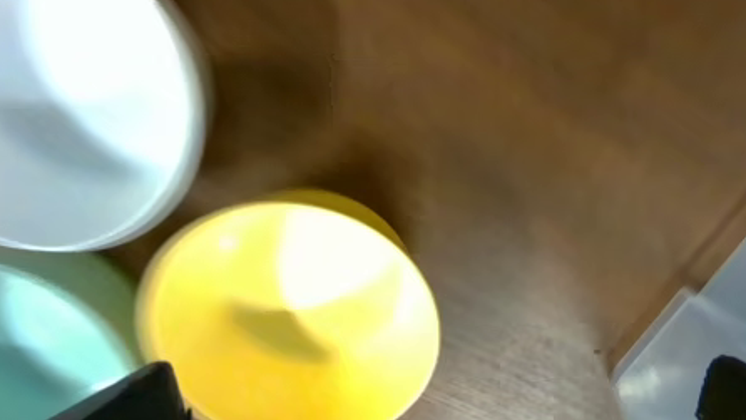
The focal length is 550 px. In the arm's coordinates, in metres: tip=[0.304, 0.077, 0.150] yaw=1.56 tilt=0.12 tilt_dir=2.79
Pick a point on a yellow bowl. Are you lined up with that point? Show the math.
Yellow bowl: at (288, 318)
Going straight down, the gripper lands at: (432, 152)
Offset right in the image ~ -0.072 m
Offset up in the image ~ -0.086 m
Image right, in the arm's axes = (cos(yaw), sin(yaw)) = (cos(1.56), sin(1.56)) = (0.011, 1.000)
Image up, in the arm's axes = (-sin(yaw), cos(yaw)) = (-1.000, 0.011)
Move = offset right * image right + offset up * image up = -0.072 * (0.011, 1.000) + (-0.086) * (-1.000, 0.011) = (0.085, -0.073) m
Target = tip + move = (0.304, 0.077) + (0.085, -0.073) = (0.389, 0.004) m
Distance to move = sqrt(0.085**2 + (-0.073)**2) = 0.112 m
Lined up (within 0.02 m)? 0.112 >= 0.02, so no
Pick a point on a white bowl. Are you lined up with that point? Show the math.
White bowl: at (57, 94)
Going straight down, the gripper lands at: (432, 152)
Offset right in the image ~ -0.158 m
Offset up in the image ~ 0.027 m
Image right, in the arm's axes = (cos(yaw), sin(yaw)) = (cos(1.56), sin(1.56)) = (0.011, 1.000)
Image up, in the arm's axes = (-sin(yaw), cos(yaw)) = (-1.000, 0.011)
Move = offset right * image right + offset up * image up = -0.158 * (0.011, 1.000) + 0.027 * (-1.000, 0.011) = (-0.029, -0.158) m
Target = tip + move = (0.304, 0.077) + (-0.029, -0.158) = (0.275, -0.081) m
Distance to move = sqrt((-0.029)**2 + (-0.158)**2) = 0.161 m
Lined up (within 0.02 m)? 0.161 >= 0.02, so no
